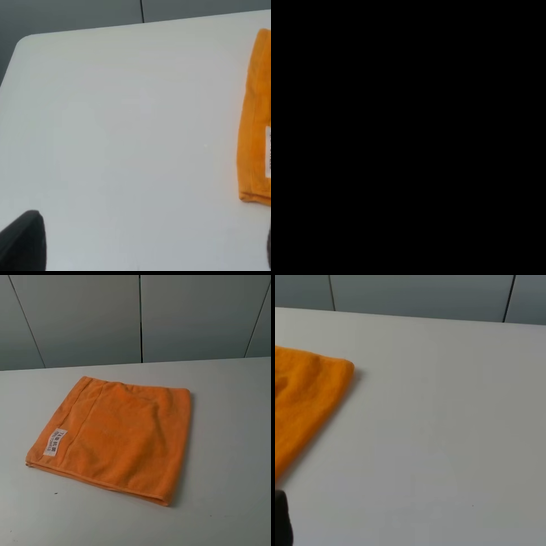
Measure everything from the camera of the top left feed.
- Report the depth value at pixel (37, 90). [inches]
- 23.0in.
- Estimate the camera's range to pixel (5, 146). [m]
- 0.511m.
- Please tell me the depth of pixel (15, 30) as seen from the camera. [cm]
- 80.7cm.
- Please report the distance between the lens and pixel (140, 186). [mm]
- 443mm.
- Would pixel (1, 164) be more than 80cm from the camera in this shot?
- No.
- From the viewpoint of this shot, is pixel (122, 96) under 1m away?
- Yes.
